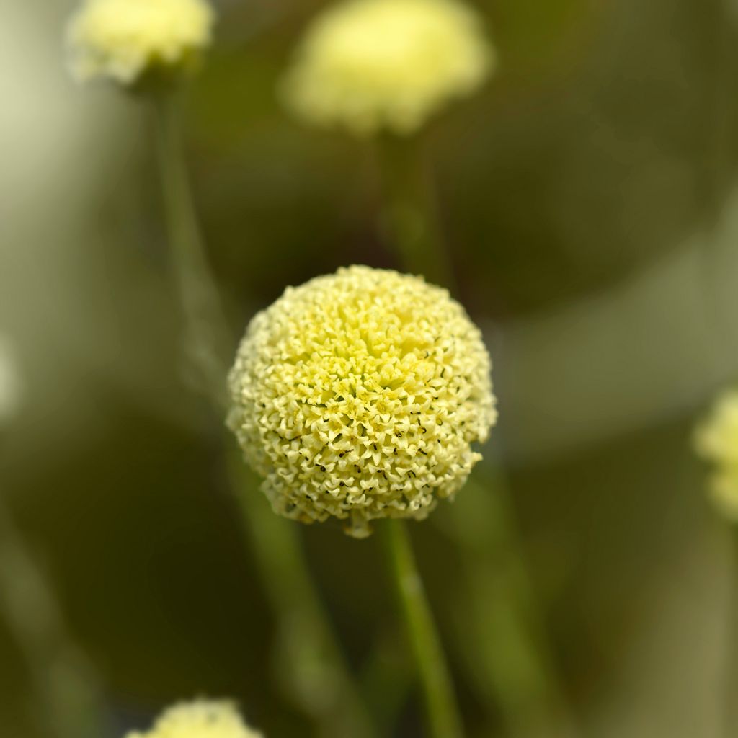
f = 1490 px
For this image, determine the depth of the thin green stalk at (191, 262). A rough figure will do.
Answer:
0.10 m
